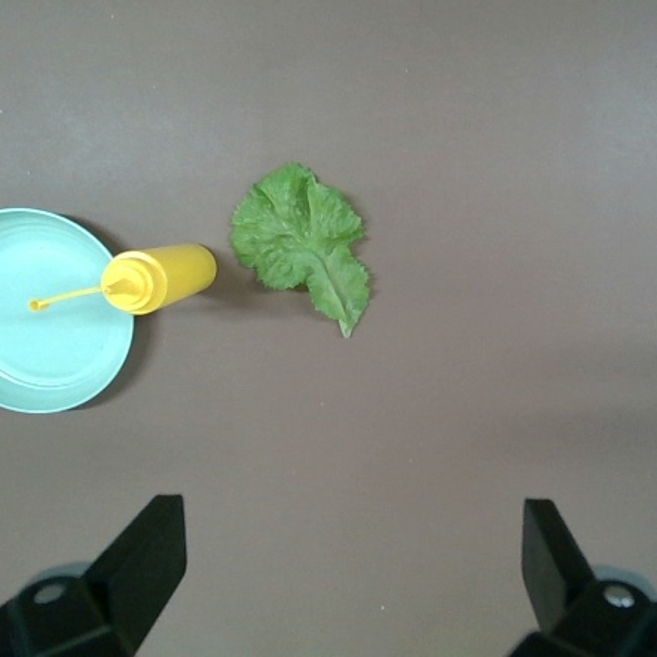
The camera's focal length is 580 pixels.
Query: Must the jaws be moved left so they line up with the green lettuce leaf?
Result: yes
Query: Where does the green lettuce leaf lie vertically with respect to the gripper's line of approach, according to the wrist camera? Answer in a sentence.
Result: The TCP, moving up or down in the tool frame to center on the green lettuce leaf, needs to go 8.7 centimetres up.
